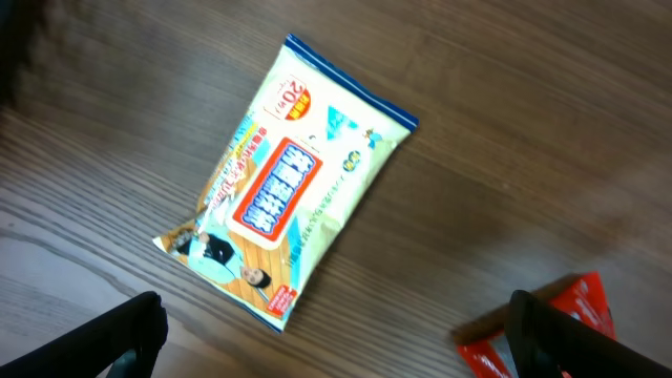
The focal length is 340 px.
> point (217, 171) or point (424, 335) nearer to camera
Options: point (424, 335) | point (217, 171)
point (217, 171)
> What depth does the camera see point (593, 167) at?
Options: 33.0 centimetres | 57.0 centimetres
33.0 centimetres
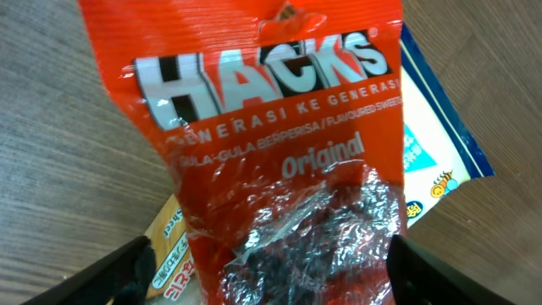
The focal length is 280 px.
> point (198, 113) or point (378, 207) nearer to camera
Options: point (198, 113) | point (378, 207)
point (198, 113)
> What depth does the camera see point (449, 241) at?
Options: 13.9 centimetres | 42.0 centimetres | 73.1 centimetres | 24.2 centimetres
24.2 centimetres
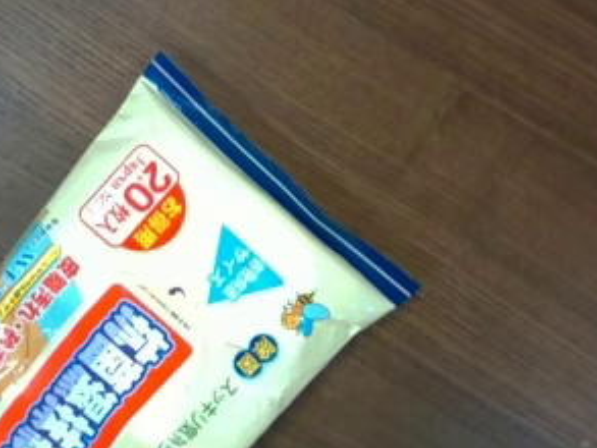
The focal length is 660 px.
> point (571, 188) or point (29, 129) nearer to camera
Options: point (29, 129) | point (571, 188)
point (29, 129)
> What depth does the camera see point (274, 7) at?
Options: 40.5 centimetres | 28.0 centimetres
28.0 centimetres
